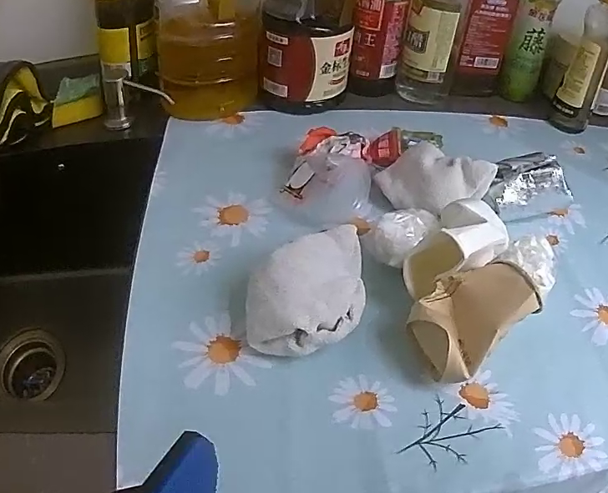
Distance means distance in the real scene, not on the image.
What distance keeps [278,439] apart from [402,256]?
155mm

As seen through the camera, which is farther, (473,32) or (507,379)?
(473,32)

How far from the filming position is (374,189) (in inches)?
18.39

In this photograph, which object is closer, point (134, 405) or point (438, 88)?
point (134, 405)

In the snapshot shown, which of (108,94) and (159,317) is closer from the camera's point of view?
(159,317)

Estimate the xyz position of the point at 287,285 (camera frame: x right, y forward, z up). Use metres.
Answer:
(-0.010, 0.324, -0.024)

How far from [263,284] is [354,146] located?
6.90 inches

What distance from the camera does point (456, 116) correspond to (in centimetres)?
57.0

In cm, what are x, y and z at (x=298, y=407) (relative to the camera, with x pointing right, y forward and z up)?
(-0.6, 31.8, -10.1)

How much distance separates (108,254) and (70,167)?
130mm

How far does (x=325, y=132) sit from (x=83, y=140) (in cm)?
27.1

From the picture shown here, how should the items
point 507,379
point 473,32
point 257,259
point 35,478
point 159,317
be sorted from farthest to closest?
point 473,32 > point 257,259 > point 159,317 > point 507,379 > point 35,478

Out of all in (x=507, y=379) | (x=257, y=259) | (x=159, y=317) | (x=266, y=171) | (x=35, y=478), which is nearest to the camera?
(x=35, y=478)

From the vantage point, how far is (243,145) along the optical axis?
0.51 m

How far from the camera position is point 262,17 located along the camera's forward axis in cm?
50.7

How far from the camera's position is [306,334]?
321 millimetres

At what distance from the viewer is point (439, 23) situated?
0.50 metres

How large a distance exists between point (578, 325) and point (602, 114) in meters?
0.39

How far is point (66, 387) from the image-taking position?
21.17 inches

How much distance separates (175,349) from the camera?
34.6 centimetres

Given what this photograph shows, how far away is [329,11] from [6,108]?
1.234 feet

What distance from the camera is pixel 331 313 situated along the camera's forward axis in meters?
0.32

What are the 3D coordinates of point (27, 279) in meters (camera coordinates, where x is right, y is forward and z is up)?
(-0.380, 0.630, -0.035)
